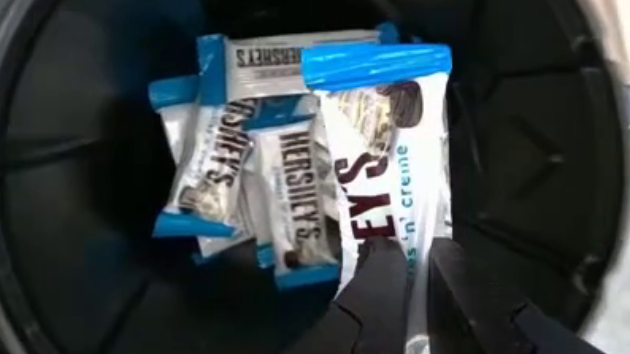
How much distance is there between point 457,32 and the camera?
0.643ft

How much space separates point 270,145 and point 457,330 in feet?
0.490

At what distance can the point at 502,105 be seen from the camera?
19.8 cm

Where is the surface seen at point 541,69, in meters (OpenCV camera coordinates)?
(0.077, -0.036, 0.169)

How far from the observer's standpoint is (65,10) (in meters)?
0.127

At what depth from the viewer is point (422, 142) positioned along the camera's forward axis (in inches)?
3.98

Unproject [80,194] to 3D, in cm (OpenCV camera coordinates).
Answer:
(-7.4, 0.6, 16.6)

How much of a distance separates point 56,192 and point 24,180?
0.61 inches

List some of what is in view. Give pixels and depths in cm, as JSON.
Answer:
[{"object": "blue-and-white wrapped candy", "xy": [391, 162], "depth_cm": 10.2}]

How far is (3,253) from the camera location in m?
0.129

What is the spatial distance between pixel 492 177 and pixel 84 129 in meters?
0.156

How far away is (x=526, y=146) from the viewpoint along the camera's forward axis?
7.49 inches

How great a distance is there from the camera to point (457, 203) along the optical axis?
23.1 cm

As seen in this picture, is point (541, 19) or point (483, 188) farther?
point (483, 188)

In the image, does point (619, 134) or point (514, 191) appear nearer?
point (619, 134)

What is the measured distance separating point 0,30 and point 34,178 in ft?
0.144

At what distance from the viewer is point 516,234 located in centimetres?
19.6
